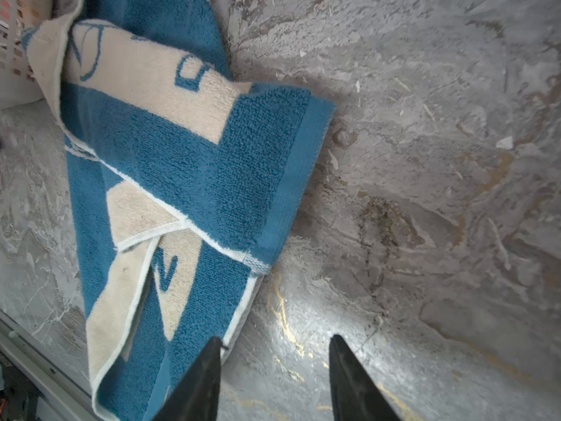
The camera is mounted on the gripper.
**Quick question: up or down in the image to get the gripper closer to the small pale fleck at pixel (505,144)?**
Up.

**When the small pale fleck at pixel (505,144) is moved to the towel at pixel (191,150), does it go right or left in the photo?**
Left.

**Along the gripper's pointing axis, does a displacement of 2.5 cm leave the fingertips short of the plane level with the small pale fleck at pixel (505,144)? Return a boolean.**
True

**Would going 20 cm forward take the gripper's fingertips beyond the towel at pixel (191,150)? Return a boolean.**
True

